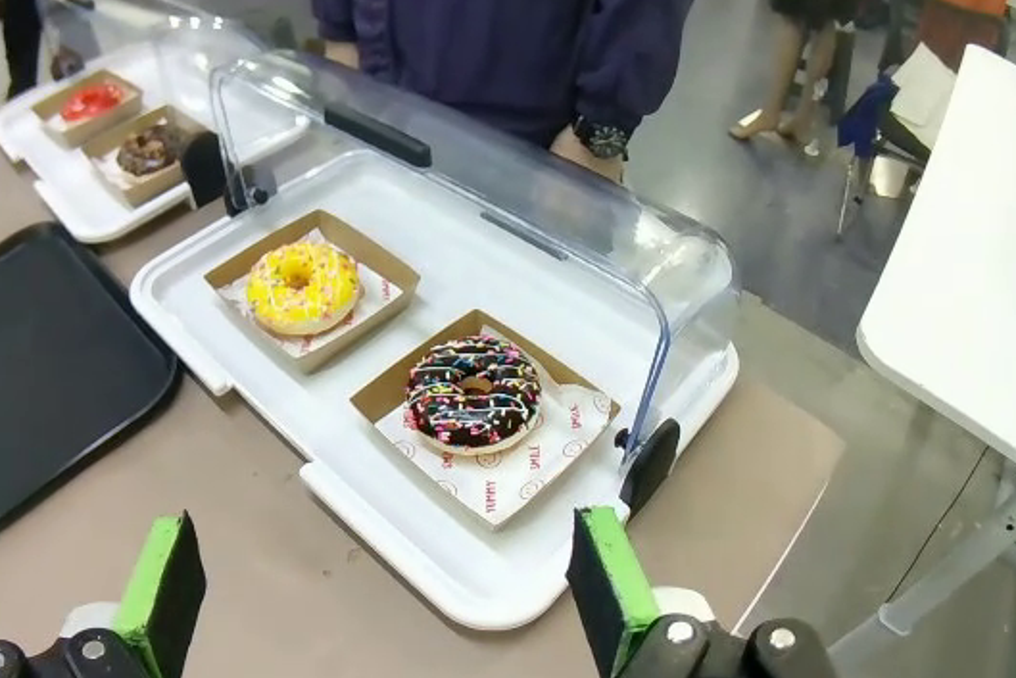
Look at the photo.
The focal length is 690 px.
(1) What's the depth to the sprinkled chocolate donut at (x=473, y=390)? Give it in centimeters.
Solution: 46.9 centimeters
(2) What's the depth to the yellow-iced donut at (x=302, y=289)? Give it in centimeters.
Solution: 56.8 centimeters
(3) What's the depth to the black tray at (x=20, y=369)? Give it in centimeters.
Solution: 55.3 centimeters
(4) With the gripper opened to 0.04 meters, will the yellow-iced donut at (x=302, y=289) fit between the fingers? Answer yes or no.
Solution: No
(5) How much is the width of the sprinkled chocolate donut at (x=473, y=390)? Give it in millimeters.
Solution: 91 millimeters
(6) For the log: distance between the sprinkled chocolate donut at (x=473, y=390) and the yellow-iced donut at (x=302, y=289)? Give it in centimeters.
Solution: 18.3 centimeters
